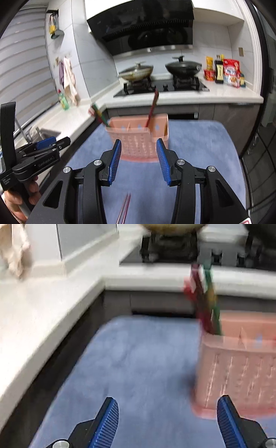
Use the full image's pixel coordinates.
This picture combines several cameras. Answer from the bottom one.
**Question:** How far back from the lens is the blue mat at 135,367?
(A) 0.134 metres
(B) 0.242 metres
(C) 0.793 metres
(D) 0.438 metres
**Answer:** D

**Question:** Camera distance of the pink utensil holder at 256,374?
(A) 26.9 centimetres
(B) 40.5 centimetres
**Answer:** A

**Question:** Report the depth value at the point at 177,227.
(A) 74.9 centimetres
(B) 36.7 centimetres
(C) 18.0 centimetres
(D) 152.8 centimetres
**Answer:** A

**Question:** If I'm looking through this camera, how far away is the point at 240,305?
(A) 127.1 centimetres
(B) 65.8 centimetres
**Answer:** B

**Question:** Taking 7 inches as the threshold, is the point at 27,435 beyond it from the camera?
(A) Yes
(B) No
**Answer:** A

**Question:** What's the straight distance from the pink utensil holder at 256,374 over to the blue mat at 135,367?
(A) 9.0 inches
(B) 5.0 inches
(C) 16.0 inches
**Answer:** A

